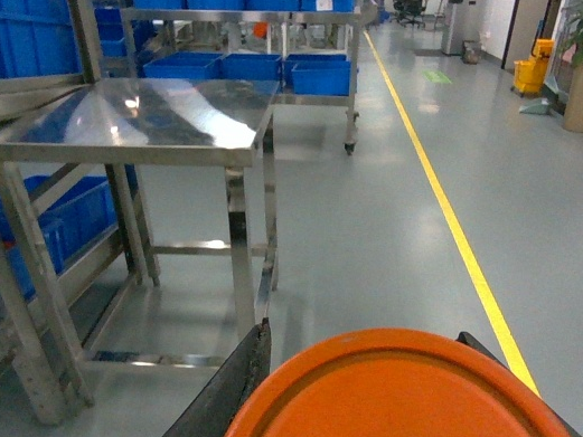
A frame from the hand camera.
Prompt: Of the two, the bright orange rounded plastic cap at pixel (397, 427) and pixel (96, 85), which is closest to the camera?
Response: the bright orange rounded plastic cap at pixel (397, 427)

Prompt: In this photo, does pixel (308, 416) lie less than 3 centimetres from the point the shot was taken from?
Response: no

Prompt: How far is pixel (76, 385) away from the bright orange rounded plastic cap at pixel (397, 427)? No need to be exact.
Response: 136 centimetres

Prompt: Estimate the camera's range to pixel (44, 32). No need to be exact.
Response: 125 centimetres

